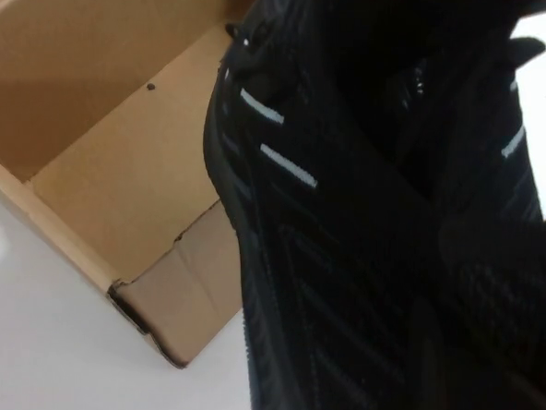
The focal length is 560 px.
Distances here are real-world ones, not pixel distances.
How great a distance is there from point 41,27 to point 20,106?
0.060m

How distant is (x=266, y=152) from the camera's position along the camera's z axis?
160 mm

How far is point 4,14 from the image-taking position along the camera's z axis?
0.362 m

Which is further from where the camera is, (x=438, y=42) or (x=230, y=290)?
(x=230, y=290)

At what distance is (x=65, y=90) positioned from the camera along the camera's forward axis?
1.409 feet

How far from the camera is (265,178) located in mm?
158

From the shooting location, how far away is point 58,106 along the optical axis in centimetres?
43.3

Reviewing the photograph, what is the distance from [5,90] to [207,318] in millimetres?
215

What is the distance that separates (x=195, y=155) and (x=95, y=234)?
9.7 centimetres

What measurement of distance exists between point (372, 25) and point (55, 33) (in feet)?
1.035

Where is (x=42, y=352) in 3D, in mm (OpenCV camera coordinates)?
(-154, 99, 372)

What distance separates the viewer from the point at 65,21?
0.397 metres

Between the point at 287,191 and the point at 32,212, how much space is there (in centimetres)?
17.6

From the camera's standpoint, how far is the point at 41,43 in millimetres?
392

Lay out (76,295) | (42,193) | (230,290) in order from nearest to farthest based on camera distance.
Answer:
(230,290), (76,295), (42,193)

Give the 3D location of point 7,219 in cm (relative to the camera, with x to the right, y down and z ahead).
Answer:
(-20.5, 1.1, 43.2)

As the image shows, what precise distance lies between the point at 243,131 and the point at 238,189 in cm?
1.7

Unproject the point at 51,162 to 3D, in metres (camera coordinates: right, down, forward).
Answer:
(-0.180, -0.034, 0.455)

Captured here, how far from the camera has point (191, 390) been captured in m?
0.348

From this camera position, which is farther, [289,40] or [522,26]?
[522,26]

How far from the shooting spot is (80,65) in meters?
0.427

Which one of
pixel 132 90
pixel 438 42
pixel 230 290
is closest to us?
pixel 438 42

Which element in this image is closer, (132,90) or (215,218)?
(215,218)
